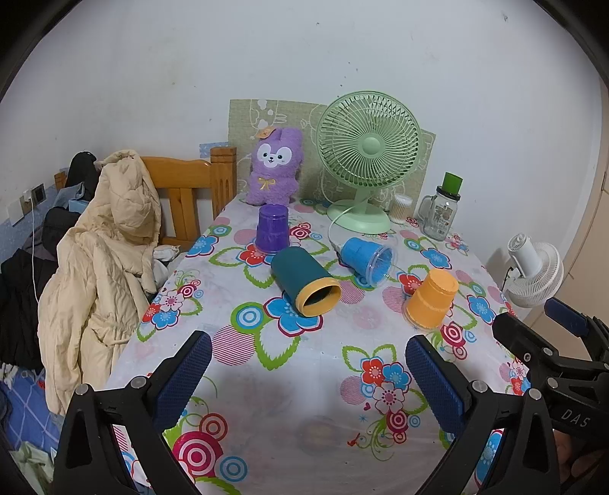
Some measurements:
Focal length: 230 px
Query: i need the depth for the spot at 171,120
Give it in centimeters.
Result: About 52.6 cm
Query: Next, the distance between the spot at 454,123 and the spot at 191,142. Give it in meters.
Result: About 0.800 m
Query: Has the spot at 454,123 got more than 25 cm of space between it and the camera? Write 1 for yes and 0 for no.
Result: 1
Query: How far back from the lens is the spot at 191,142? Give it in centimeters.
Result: About 57.8 cm
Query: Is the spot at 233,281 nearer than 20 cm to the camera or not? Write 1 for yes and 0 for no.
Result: 0
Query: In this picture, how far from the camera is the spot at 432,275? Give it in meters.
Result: About 0.303 m
